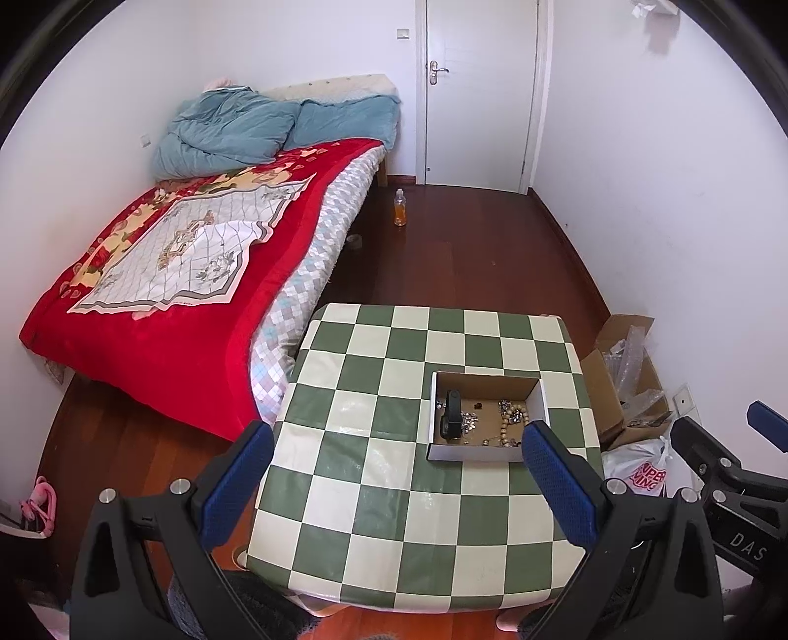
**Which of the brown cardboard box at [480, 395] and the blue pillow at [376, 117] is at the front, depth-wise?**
The brown cardboard box

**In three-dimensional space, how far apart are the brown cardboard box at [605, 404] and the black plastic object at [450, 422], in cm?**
67.8 centimeters

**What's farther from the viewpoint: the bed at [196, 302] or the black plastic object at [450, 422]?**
The bed

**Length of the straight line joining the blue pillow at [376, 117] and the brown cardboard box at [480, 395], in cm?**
190.4 centimeters

